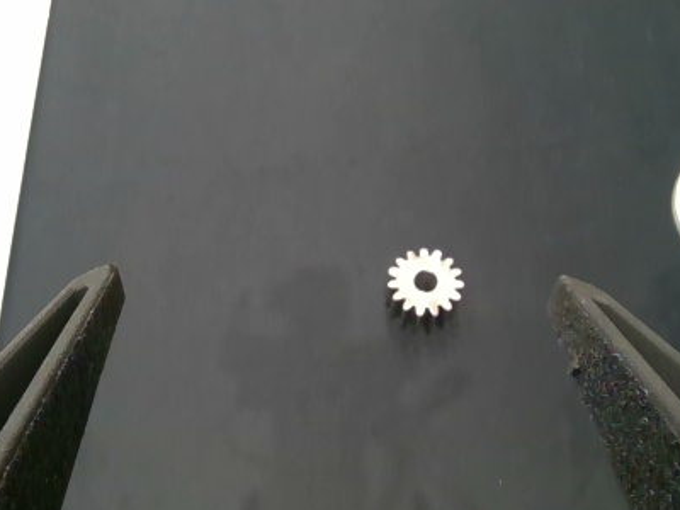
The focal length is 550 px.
(1) Give me the width of the smaller gear located at (424, 283), please. Use inches.
Solution: around 2 inches
